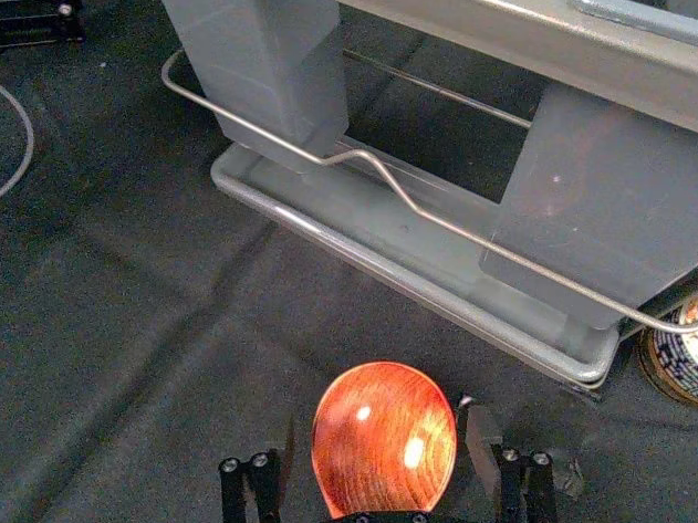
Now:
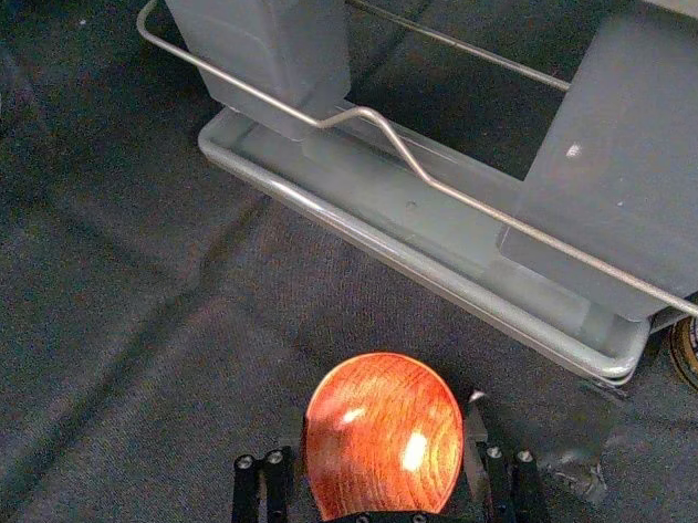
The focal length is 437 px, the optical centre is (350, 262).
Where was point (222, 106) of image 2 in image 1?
[233, 141]
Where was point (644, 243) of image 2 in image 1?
[599, 262]
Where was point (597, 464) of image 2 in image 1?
[575, 461]
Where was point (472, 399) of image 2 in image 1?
[462, 404]
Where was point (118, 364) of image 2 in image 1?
[139, 376]
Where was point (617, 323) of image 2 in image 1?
[590, 332]
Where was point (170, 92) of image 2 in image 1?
[184, 127]
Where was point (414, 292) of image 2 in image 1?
[408, 307]
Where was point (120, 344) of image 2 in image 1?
[140, 358]
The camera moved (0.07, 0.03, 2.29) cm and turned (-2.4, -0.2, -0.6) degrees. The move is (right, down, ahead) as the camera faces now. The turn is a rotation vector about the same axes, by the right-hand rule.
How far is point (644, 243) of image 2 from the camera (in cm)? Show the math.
In image 1: (599, 262)
Lens distortion: small
Without the rotation = (599, 262) rotated by (2.4, 0.2, 0.6) degrees = (601, 246)
Parallax in x = 601 − 644 = -43 px
Pixels from centre = 601 − 350 = 251 px
Depth = (focal length × move right − pixels from centre × move ahead) / parallax = (437 × 0.07 − 251 × 2.29) / (-43) = (30.59 − 574.79) / (-43) = -544.2 / (-43) = 12.7 cm
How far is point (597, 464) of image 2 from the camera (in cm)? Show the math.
In image 1: (575, 461)
Lens distortion: small
Without the rotation = (575, 461) rotated by (2.4, 0.2, 0.6) degrees = (571, 442)
Parallax in x = 571 − 597 = -26 px
Pixels from centre = 571 − 350 = 221 px
Depth = (focal length × move right − pixels from centre × move ahead) / parallax = (437 × 0.07 − 221 × 2.29) / (-26) = (30.59 − 506.09) / (-26) = -475.5 / (-26) = 18.3 cm
